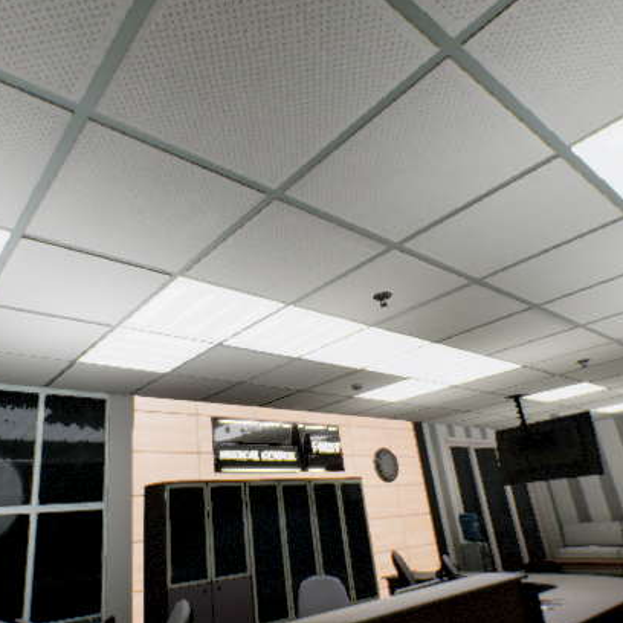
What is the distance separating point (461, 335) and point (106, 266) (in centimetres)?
354

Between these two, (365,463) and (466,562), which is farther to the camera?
(466,562)

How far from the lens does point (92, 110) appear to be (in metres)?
1.89

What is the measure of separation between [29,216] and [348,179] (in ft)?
5.44

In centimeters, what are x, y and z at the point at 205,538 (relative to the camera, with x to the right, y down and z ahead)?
(-120, 253, 519)

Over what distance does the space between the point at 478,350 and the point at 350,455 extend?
3374 millimetres

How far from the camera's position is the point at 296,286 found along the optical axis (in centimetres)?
358

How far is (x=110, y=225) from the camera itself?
8.42ft

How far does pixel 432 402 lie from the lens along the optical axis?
8147 millimetres

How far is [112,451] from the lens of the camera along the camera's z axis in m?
5.30

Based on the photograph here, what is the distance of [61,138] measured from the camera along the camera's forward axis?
1988 mm

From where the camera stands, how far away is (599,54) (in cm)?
210

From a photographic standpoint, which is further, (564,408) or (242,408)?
(564,408)

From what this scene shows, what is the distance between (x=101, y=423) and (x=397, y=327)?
3512 millimetres

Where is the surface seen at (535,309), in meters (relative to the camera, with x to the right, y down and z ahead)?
(1.94, 0.00, 4.67)

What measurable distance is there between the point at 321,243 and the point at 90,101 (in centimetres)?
158

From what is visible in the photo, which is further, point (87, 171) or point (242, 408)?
point (242, 408)

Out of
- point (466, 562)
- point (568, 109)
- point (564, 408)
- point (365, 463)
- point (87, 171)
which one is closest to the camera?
point (87, 171)

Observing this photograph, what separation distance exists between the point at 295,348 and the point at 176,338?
1228mm

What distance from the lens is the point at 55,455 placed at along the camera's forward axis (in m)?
4.90

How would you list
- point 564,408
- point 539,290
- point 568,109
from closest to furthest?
point 568,109, point 539,290, point 564,408

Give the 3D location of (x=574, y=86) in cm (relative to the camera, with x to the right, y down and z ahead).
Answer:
(106, -92, 223)

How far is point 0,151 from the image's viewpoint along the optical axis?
198 centimetres
